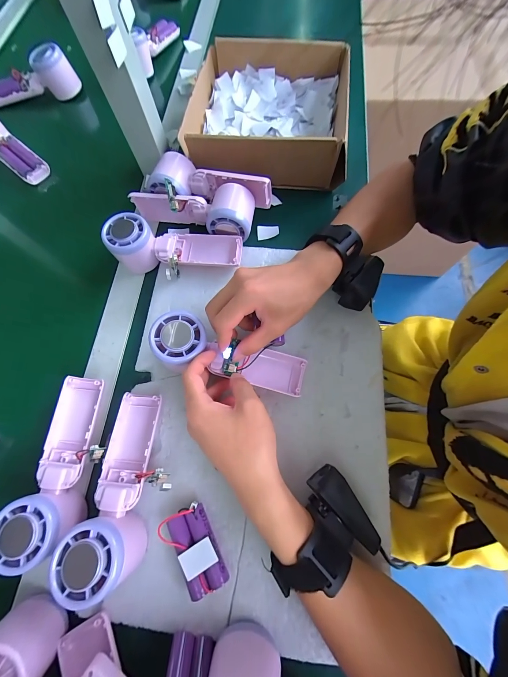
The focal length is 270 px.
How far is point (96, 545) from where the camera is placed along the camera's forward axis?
8.52 inches

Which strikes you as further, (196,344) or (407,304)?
(407,304)

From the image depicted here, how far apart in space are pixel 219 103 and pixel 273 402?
0.458 m

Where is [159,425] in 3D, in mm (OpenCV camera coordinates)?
(-102, 94, 296)

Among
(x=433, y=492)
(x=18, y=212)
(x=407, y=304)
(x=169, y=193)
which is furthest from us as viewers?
(x=407, y=304)

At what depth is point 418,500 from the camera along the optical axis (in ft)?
1.245

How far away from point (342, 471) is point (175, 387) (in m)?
0.198

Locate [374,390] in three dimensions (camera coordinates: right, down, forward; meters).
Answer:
(0.132, 0.057, 0.298)

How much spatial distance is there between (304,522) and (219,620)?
0.433 feet

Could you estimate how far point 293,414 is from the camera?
0.298 m

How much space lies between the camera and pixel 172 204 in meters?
0.337

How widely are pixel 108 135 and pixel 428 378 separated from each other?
74.5cm

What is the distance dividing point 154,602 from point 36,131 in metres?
0.775

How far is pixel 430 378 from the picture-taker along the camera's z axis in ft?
1.301

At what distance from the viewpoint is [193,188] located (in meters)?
0.369

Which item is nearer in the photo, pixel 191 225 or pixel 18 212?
pixel 191 225

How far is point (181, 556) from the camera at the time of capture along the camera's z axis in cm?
23.9

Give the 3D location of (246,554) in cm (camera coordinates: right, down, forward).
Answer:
(-0.7, 20.1, 25.3)

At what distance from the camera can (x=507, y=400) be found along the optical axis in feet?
0.762

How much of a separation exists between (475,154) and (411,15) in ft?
2.274

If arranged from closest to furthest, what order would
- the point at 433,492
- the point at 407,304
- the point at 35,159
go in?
the point at 433,492, the point at 35,159, the point at 407,304

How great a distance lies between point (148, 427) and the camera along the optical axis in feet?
0.946

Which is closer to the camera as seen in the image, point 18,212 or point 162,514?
point 162,514
